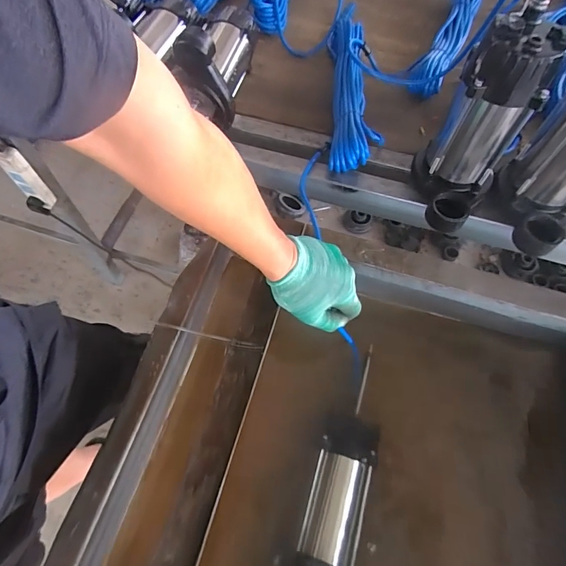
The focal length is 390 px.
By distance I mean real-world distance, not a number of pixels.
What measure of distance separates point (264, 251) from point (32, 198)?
2.547ft

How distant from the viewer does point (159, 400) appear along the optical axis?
50.8 centimetres

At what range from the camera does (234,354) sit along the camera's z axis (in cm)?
49.5

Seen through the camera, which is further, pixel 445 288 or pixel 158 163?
pixel 445 288

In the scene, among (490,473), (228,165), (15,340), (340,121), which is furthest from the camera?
(340,121)

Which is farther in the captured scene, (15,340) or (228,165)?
(15,340)

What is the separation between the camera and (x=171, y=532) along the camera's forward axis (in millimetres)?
412

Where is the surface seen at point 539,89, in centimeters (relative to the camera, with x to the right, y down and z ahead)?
(28.8, -21.9, 43.7)

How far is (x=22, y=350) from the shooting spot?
450mm

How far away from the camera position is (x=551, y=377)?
564 mm

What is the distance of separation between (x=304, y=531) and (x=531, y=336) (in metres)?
0.43

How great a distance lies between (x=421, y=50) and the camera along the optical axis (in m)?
0.73

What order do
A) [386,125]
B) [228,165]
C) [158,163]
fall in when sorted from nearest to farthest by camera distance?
[158,163]
[228,165]
[386,125]

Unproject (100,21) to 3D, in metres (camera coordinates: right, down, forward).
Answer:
(-0.104, -0.149, 0.212)

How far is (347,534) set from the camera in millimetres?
528

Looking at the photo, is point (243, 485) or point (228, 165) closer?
point (228, 165)

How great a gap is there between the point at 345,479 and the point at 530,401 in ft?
0.94

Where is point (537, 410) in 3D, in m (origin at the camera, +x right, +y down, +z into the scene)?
(0.358, 0.180, 0.559)

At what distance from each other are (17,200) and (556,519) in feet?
6.09

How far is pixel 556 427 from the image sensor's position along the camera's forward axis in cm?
54.3

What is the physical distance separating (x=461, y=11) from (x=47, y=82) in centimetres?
82.5

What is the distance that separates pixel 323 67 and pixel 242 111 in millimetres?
195

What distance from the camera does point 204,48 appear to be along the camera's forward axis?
53.0cm
